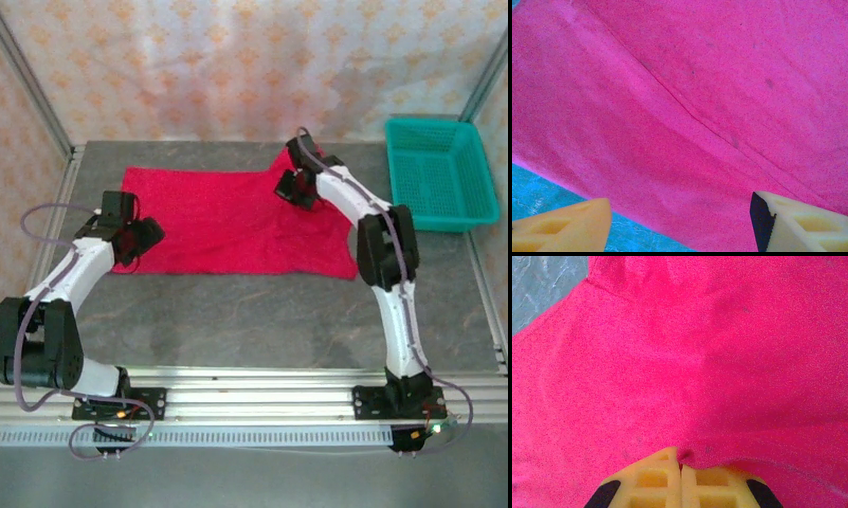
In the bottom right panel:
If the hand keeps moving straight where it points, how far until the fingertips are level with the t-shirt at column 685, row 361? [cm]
6 centimetres
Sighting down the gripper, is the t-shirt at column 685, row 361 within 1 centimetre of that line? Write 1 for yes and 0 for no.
0
